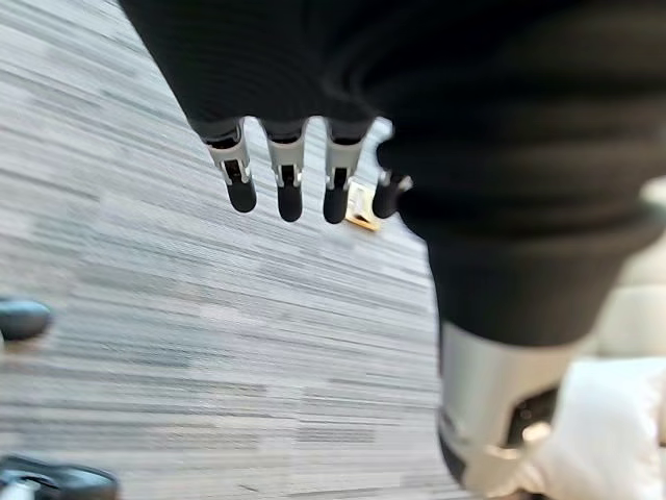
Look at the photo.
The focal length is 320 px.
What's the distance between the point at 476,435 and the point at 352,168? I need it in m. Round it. Roughly 0.12 metres
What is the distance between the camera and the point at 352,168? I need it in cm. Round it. Roughly 15 centimetres
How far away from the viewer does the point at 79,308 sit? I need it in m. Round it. Roughly 0.52 metres
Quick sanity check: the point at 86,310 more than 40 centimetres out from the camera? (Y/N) Y
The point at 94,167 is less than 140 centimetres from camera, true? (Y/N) Y
